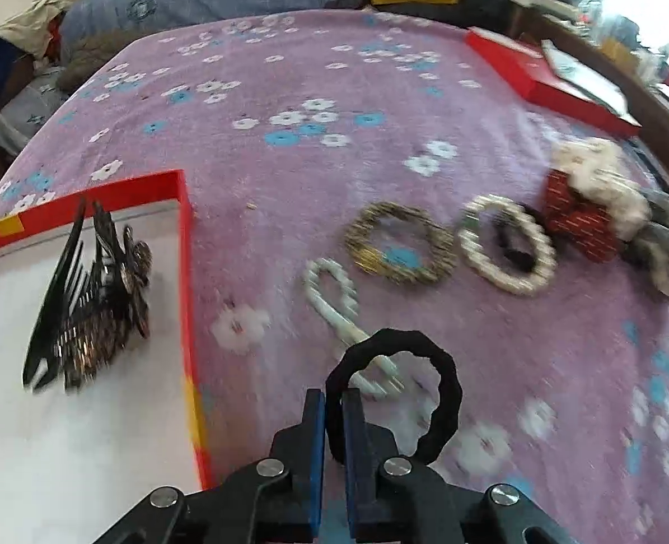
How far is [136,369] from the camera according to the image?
0.134 metres

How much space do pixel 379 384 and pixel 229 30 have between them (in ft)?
1.802

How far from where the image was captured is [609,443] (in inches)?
5.01

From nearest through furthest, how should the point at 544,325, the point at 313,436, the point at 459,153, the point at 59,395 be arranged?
1. the point at 313,436
2. the point at 59,395
3. the point at 544,325
4. the point at 459,153

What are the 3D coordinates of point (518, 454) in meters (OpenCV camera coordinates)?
(0.087, 0.083, 0.127)

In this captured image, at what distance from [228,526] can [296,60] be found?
42.2 centimetres

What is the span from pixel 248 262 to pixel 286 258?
21 millimetres

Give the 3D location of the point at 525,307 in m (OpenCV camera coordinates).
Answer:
(0.109, 0.018, 0.175)

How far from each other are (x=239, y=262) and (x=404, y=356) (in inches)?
3.78

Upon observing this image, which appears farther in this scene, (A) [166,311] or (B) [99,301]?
(A) [166,311]

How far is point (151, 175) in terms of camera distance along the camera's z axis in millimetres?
173

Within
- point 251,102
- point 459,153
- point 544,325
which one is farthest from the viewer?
point 251,102

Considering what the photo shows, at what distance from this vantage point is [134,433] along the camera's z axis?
0.387 ft

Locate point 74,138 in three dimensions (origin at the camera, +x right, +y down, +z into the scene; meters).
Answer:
(-0.257, -0.143, 0.254)

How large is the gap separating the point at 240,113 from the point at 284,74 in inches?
3.78

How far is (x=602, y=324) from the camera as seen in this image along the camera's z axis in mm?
172

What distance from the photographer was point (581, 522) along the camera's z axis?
4.06 inches

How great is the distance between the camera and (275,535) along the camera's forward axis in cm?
6.0

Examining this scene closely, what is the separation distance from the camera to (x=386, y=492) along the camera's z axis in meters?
0.068

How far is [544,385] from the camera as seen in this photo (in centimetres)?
14.8

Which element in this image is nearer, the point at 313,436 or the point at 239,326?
the point at 313,436

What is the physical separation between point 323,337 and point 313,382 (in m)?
0.022

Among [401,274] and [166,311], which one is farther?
[401,274]
